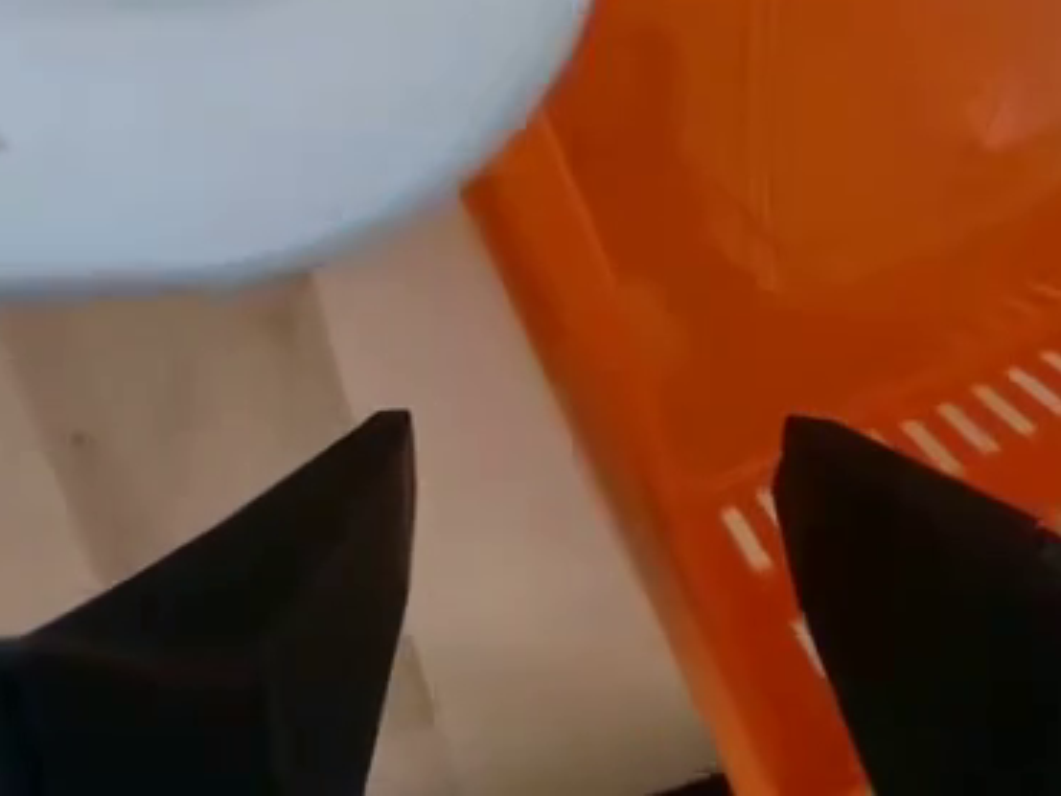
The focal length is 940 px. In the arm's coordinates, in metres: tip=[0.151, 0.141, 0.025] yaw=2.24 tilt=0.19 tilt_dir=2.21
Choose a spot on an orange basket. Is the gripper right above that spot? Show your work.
Orange basket: at (970, 176)
Where the gripper would land: (544, 312)
Error right in the image ≈ 0.070 m
Error up in the image ≈ 0.019 m
Image right, in the arm's axes = (cos(yaw), sin(yaw)) = (cos(2.24), sin(2.24)) = (-0.620, 0.784)
Image up, in the arm's axes = (-sin(yaw), cos(yaw)) = (-0.784, -0.620)
Move = error right × image right + error up × image up = 0.070 × (-0.620, 0.784) + 0.019 × (-0.784, -0.620) = (-0.058, 0.043) m
Target = tip + move = (0.151, 0.141) + (-0.058, 0.043) = (0.093, 0.184) m
Distance to move = √((-0.058)² + 0.043²) = 0.072 m
Lined up (within 0.02 m)? 0.072 ≥ 0.02, so no
